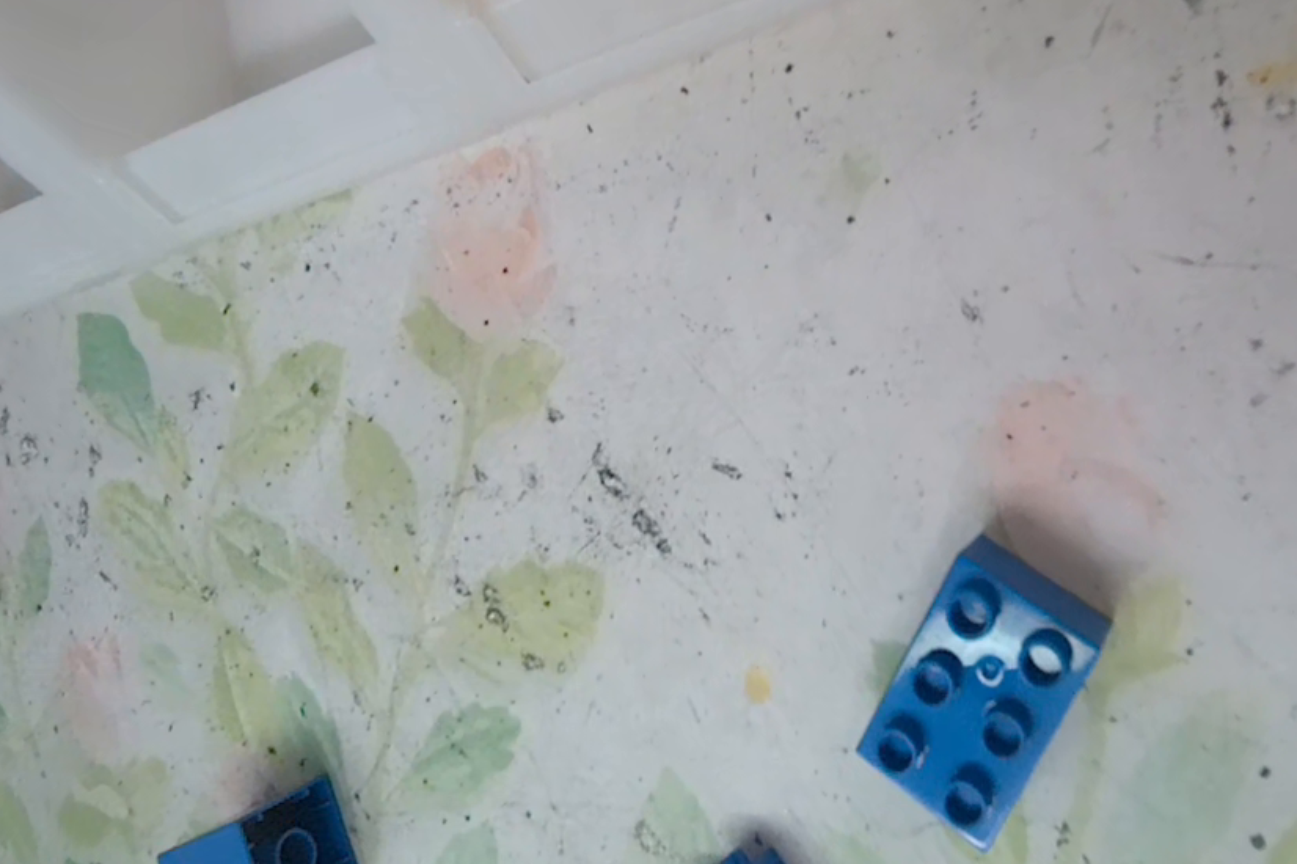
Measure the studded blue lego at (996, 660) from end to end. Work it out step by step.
Real size ≈ 5.0 cm
Edges: (918, 798), (1044, 579)
Size in the image = √((1044 − 918)² + (798 − 579)²) = 253 px
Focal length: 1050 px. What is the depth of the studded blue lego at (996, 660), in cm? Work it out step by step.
Distance from the camera = focal length × real size ÷ size in the image = 1050 × 5.0 ÷ 253 = 20.8 cm
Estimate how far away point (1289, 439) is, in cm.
20.2
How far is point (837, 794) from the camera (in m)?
0.25
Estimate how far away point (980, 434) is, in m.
0.23
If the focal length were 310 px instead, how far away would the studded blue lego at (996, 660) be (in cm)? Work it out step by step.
Distance from the camera = focal length × real size ÷ size in the image = 310 × 5.0 ÷ 253 = 6.1 cm
